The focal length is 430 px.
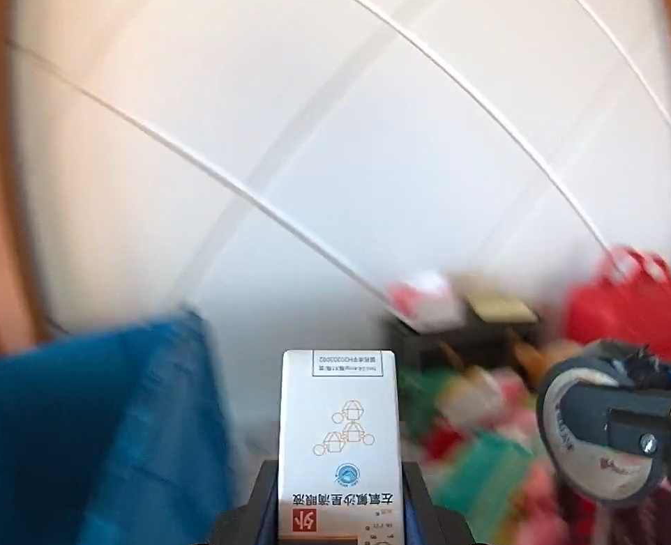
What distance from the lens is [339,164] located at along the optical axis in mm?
760

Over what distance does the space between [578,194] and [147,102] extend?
882 millimetres

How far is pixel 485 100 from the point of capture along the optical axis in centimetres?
77.2

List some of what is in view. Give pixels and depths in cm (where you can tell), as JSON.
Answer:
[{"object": "roll", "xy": [619, 481]}, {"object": "white medicine box", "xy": [340, 465], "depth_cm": 9.5}]

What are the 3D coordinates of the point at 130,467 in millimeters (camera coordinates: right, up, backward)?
(-121, -107, -209)

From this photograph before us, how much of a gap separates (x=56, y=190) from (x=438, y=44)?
0.764m

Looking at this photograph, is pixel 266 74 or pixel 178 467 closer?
pixel 178 467

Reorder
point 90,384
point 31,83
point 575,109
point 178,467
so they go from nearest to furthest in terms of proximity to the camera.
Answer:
point 178,467
point 90,384
point 31,83
point 575,109

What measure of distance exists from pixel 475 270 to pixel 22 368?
829 mm

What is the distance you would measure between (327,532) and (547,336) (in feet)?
3.044

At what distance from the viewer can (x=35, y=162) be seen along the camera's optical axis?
2.176 feet

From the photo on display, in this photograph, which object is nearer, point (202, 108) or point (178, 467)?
point (178, 467)

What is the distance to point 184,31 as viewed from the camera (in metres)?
0.670

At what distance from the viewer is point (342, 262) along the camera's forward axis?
0.793 m

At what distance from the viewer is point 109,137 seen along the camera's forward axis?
0.685m

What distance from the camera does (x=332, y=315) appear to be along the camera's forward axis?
80.8cm

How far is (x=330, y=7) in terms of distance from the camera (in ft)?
2.295

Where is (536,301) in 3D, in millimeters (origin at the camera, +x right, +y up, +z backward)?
(435, -48, -866)
